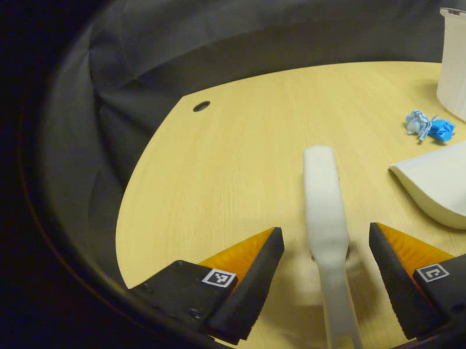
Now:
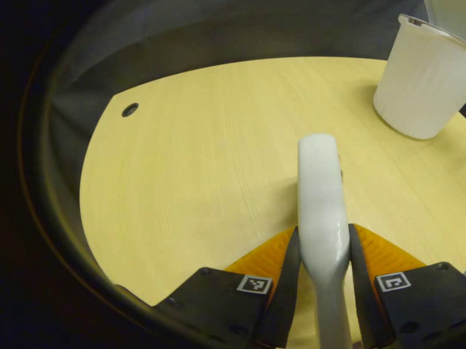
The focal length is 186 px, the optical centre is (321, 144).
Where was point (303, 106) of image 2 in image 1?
[371, 101]
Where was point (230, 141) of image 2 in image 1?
[299, 127]
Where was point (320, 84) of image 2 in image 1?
[385, 83]
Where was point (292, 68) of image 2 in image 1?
[357, 72]
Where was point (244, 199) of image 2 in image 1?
[308, 176]
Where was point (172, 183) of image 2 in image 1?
[234, 160]
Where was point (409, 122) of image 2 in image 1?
out of view
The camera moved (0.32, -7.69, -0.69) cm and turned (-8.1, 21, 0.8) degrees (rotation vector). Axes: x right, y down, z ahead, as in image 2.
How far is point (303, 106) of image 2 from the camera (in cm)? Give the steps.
Match in image 1: (371, 101)
Lens distortion: too large to triangulate
Estimated depth ≈ 41.2 cm
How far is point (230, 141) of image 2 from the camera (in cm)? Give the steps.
Match in image 1: (299, 127)
Lens distortion: too large to triangulate
Estimated depth ≈ 31.4 cm
